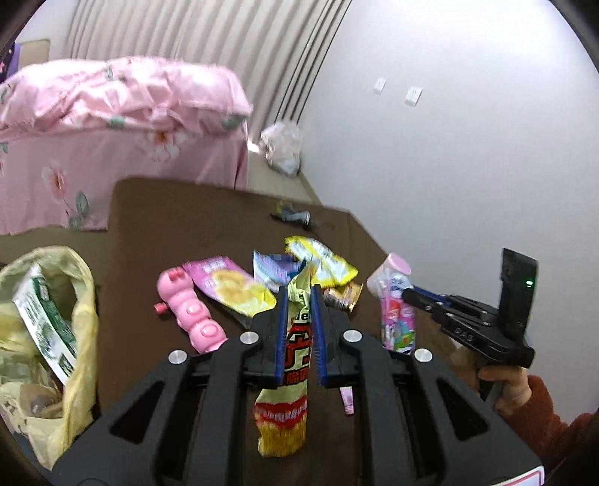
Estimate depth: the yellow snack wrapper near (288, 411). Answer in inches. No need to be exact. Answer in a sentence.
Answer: In camera coordinates, the yellow snack wrapper near (288, 411) has a depth of 4in.
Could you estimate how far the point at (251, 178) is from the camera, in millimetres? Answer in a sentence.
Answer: The point at (251, 178) sits 1624mm from the camera.
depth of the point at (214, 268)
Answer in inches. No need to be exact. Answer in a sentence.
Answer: The point at (214, 268) appears at a camera distance of 10in.
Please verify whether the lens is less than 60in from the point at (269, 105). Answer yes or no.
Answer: No.
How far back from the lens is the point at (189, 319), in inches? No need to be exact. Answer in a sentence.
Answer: The point at (189, 319) lies at roughly 7in from the camera.
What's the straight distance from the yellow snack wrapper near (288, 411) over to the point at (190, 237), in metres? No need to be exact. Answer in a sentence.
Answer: Measured point to point, the yellow snack wrapper near (288, 411) and the point at (190, 237) are 0.26m apart.
